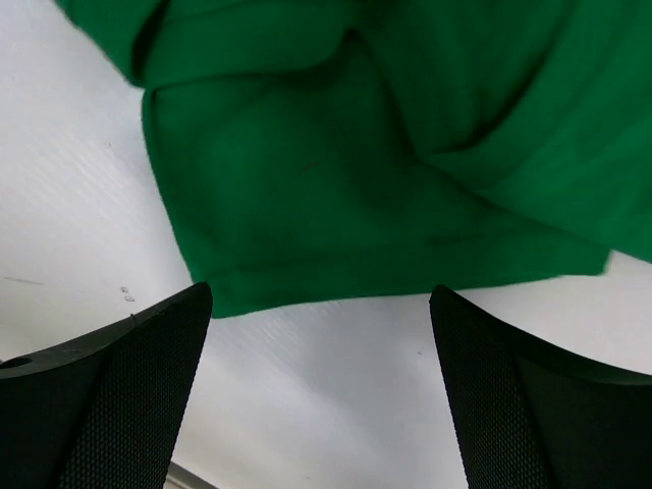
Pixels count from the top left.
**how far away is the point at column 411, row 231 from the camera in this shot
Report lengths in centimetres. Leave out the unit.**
16.3

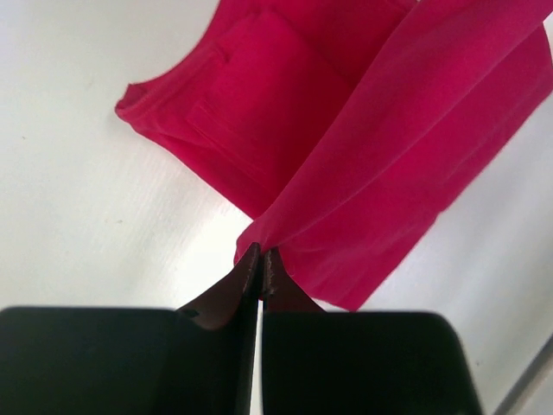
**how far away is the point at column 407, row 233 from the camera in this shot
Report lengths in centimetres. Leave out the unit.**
29.4

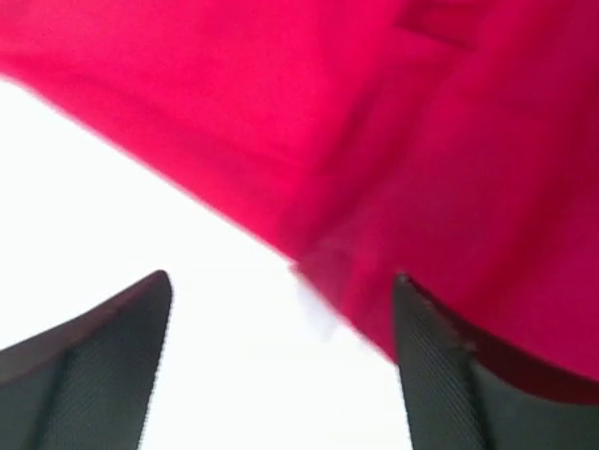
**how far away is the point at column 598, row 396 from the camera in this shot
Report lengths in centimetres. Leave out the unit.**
6.6

